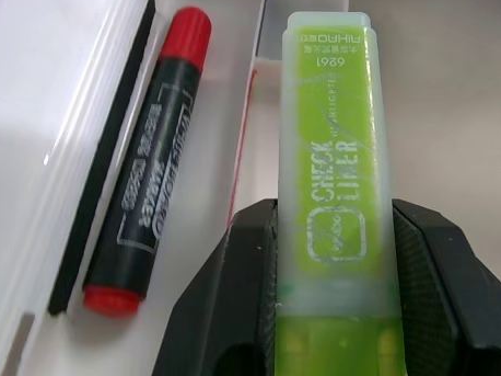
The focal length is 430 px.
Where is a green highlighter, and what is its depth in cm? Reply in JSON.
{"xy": [331, 195], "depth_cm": 8.9}
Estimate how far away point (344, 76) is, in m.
0.10
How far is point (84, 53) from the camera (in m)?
0.15
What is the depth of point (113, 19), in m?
0.17
